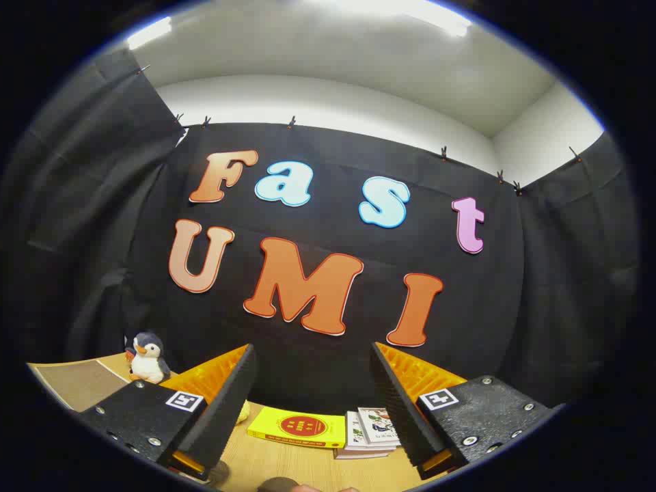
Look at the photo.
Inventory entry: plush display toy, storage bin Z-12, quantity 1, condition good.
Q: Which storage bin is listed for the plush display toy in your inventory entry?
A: The plush display toy is listed in storage bin Z-12.
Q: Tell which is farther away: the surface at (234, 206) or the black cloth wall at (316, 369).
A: the surface at (234, 206)
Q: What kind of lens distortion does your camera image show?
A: Strong fisheye distortion with dark corners.
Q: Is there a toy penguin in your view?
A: Yes, on the left.
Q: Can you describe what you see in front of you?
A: I see a wooden table with a penguin figure, a yellow book and some smaller white books on it, in front of a black cloth backdrop. Large colourful letters on the cloth spell "Fast UMI". The two jaws of my gripper, black with orange inner parts, reach in from the lower left and right.
